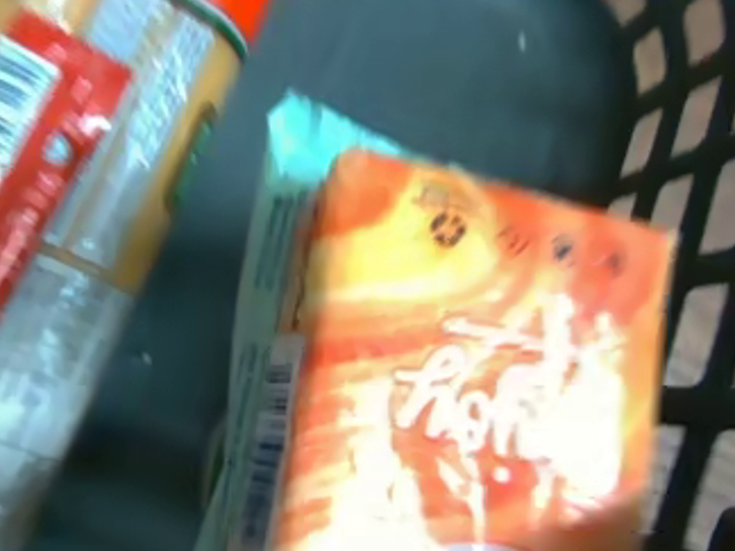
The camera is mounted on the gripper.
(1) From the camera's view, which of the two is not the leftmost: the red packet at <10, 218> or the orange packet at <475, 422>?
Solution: the orange packet
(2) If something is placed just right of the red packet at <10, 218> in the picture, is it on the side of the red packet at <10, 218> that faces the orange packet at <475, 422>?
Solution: yes
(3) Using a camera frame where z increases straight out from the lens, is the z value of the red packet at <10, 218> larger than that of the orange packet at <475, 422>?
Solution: yes
